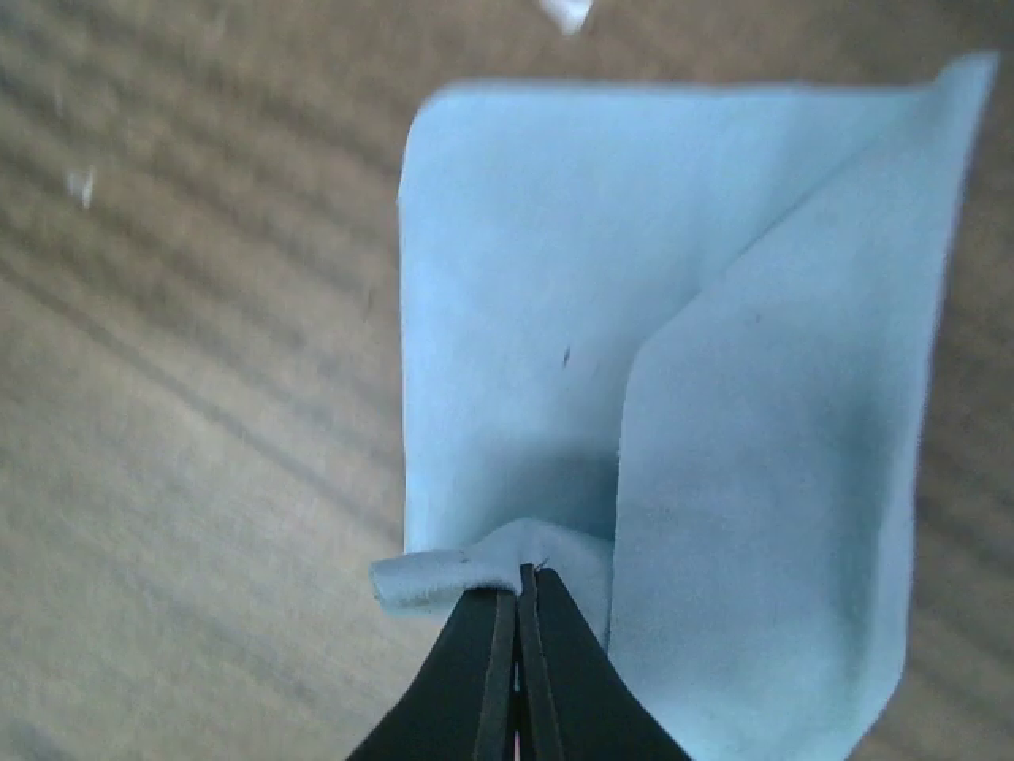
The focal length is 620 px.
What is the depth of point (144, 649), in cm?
12.5
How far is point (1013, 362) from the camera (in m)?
0.101
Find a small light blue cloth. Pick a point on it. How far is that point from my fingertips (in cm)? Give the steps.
Where the fingertips would meet: at (514, 603), depth ~ 9.5 cm
Small light blue cloth: at (670, 289), depth ~ 9.9 cm
Ahead = object depth - fingertip depth = 9.9 - 9.5 = 0.4 cm
Right of the fingertips ~ 2.5 cm
Down from the fingertips ~ -4.9 cm
Distance = sqrt(ahead**2 + right**2 + down**2) = sqrt(0.4**2 + 2.5**2 + (-4.9)**2) = 5.5 cm
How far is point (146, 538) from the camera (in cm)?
12.1
